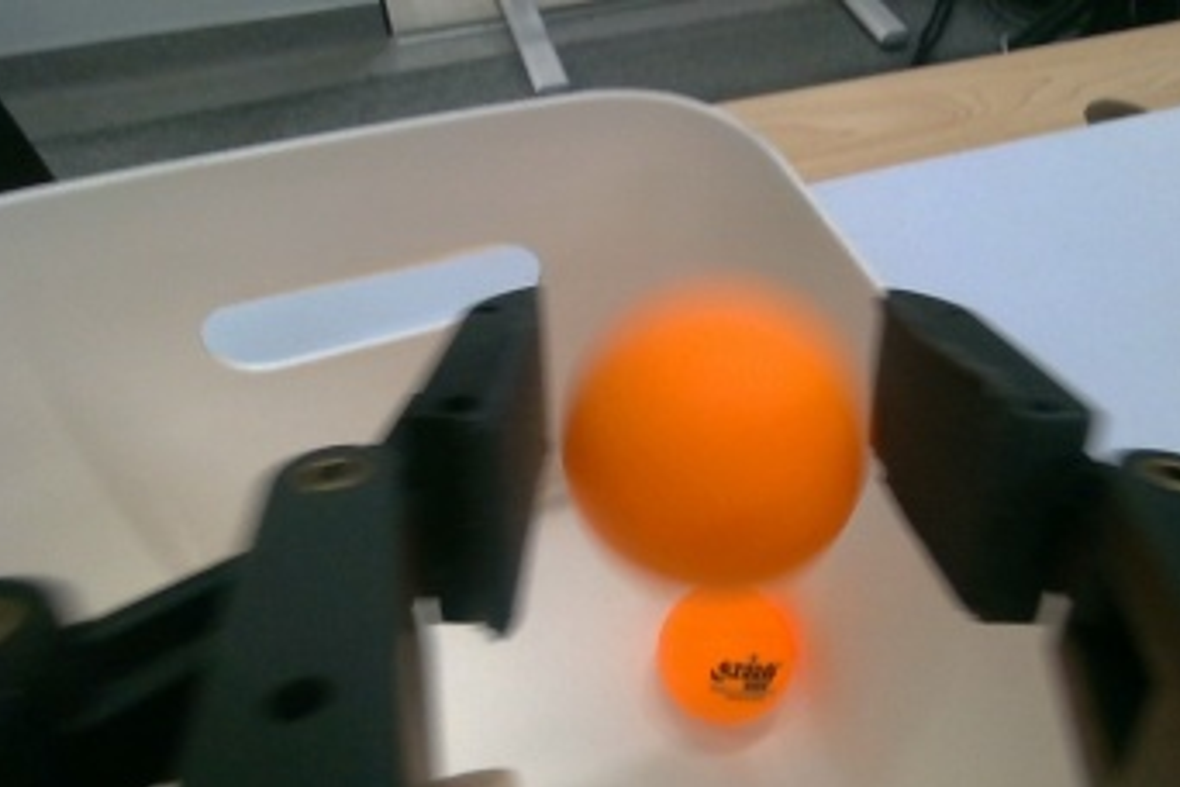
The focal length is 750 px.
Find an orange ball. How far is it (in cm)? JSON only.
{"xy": [726, 640], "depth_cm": 21.8}
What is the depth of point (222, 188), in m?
0.155
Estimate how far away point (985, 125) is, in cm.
45.3
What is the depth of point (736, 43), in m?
1.673
